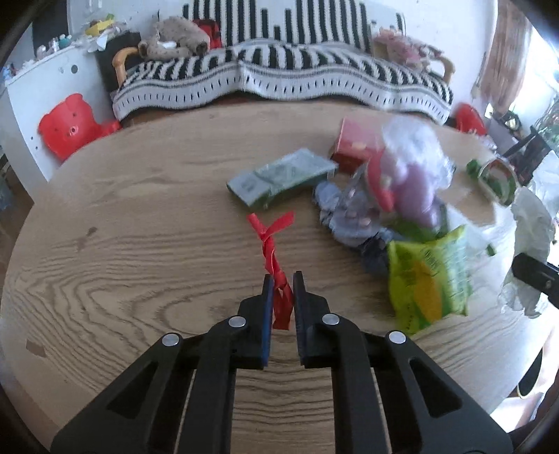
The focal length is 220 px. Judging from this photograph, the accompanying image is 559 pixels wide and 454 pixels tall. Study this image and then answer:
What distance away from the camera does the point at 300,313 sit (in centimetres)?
8.3

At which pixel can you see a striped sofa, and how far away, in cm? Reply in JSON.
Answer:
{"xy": [280, 70], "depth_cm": 66.3}

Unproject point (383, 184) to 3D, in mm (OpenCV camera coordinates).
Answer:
(77, -31, 145)

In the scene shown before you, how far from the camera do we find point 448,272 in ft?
0.371

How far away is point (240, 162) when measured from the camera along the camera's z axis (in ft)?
0.829

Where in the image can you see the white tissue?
(530, 237)

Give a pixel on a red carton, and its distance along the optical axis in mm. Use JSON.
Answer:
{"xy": [356, 145], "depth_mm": 238}

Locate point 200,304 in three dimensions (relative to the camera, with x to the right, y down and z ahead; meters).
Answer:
(-0.062, 0.061, 0.151)

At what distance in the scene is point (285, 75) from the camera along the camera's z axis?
677 mm

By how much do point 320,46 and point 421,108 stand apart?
2.221 feet

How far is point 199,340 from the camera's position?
2.91 inches

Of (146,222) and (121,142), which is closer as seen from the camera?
(146,222)

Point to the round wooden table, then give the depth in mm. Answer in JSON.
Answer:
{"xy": [140, 244], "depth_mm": 181}

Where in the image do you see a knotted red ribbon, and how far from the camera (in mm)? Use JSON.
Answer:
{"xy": [271, 250], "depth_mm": 142}

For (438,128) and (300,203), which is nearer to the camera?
(300,203)

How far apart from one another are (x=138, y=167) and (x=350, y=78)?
0.828 m

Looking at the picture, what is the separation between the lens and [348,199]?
14.8cm

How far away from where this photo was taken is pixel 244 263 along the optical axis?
6.81 inches

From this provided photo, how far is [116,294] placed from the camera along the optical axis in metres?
0.148

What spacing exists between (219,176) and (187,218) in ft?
0.215

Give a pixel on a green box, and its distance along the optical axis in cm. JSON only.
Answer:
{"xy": [280, 176], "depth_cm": 21.4}

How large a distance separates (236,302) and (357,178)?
0.133 meters

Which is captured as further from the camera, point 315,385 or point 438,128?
point 438,128
